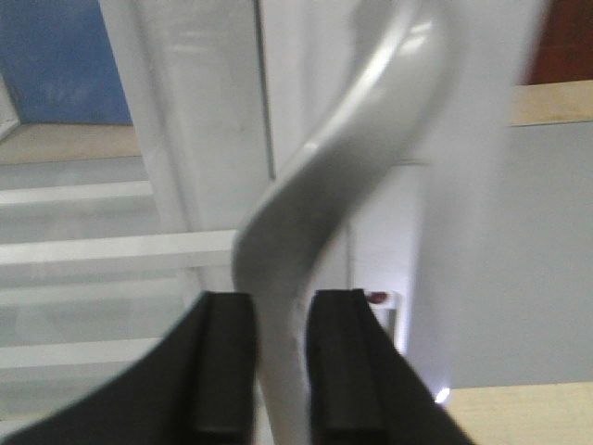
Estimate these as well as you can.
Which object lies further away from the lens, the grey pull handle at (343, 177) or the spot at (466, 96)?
Looking at the grey pull handle at (343, 177) and the spot at (466, 96), the one further back is the spot at (466, 96).
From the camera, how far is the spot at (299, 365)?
The estimated depth of the spot at (299, 365) from the camera is 16.6 cm.
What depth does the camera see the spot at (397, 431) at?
From the lens, the spot at (397, 431) is about 6.5 cm away.
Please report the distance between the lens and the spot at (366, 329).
Relative to the camera, the spot at (366, 329) sits at a depth of 8.9 cm.
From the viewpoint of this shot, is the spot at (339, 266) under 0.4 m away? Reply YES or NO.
YES
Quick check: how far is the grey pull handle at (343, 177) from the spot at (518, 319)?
Going straight from the grey pull handle at (343, 177) to the spot at (518, 319) covers 147.6 cm.
